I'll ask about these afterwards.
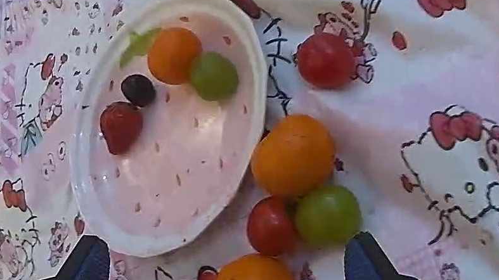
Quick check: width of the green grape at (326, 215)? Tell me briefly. Maybe 0.033 m.
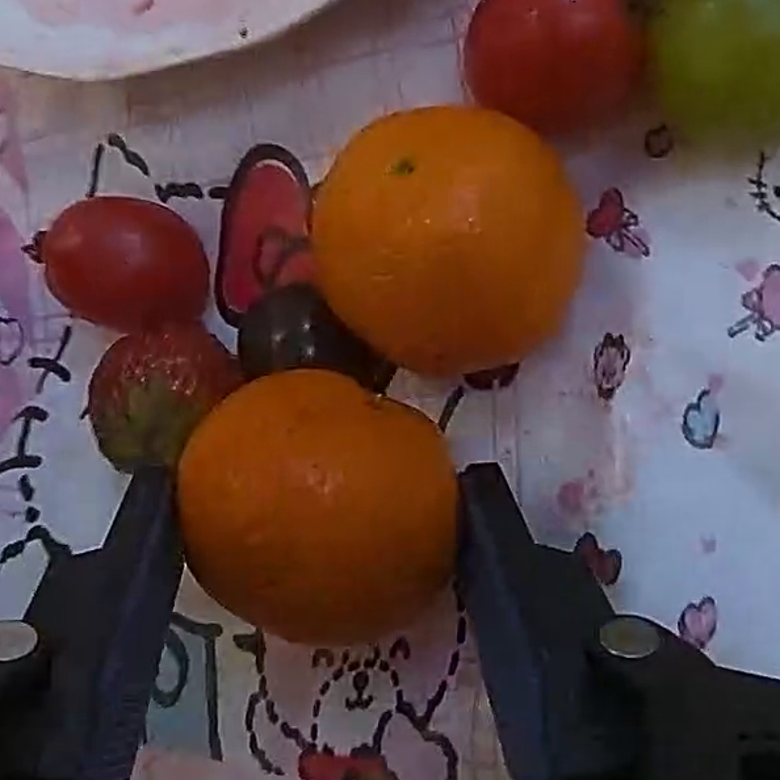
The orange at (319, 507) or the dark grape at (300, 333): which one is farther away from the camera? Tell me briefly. Farther: the dark grape
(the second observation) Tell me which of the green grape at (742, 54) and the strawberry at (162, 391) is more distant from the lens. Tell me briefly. The farther one is the strawberry.
